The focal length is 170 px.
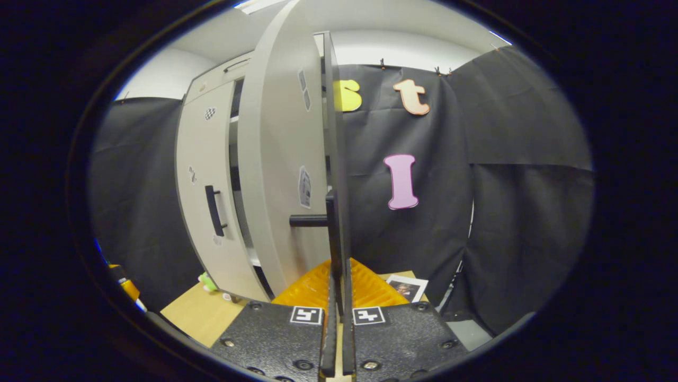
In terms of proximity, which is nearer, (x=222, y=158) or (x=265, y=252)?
(x=265, y=252)

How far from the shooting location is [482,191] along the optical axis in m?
0.725

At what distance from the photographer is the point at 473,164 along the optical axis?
2.490 feet

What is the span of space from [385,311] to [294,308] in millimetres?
45

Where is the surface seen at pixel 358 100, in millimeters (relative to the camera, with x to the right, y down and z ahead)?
(106, -607, 825)

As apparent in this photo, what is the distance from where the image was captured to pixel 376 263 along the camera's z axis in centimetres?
93.5

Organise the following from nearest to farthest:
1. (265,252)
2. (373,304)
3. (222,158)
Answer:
(373,304) → (265,252) → (222,158)

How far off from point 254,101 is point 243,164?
2.04 inches

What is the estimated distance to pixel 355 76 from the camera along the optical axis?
81.2 centimetres

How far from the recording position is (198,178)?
0.346 metres

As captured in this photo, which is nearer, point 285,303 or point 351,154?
point 285,303

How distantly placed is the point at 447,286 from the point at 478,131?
119.8 cm

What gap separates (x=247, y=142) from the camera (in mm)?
99

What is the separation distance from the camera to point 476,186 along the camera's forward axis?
757 mm

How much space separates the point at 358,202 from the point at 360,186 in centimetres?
9.9

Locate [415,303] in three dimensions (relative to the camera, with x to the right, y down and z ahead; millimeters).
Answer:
(38, 63, 64)

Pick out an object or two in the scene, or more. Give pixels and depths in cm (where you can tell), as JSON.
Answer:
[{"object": "door", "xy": [280, 159]}, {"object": "photo card", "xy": [405, 289], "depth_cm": 50.5}]

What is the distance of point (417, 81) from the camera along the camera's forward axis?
2.502ft
